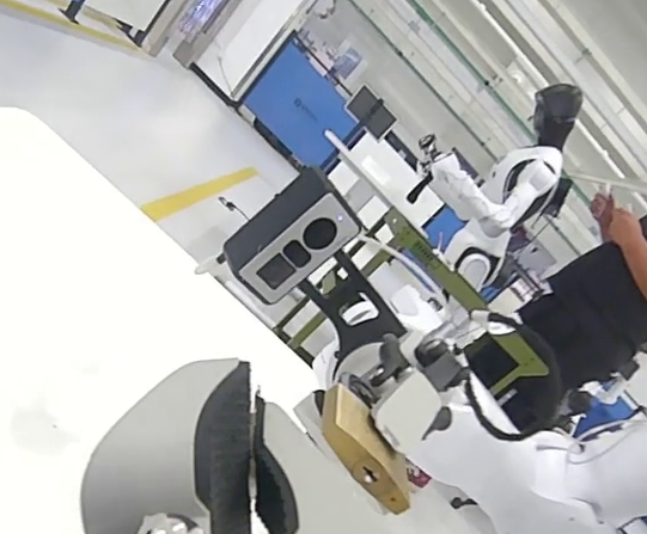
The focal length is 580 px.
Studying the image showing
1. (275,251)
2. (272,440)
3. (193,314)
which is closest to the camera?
(272,440)

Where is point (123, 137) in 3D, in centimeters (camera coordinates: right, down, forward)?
(-106.9, -68.5, 321.3)

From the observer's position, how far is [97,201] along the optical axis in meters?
0.689

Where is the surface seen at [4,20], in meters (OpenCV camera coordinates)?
(-1.697, -1.311, 3.226)

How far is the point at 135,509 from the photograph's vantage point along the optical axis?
8.6cm

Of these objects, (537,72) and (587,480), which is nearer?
(587,480)

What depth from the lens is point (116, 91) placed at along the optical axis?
3777 millimetres

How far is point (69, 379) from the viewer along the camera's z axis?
408 millimetres

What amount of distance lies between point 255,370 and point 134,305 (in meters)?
0.169

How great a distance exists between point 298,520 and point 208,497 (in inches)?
0.64

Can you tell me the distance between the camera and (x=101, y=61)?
401.1 cm

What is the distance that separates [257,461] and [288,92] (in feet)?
18.179

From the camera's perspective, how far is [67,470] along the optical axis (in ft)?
1.101

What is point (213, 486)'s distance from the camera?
9.6 cm

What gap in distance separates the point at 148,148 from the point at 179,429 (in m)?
3.510

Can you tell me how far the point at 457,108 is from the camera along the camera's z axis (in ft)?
19.804

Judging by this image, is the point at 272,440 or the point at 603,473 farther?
the point at 603,473
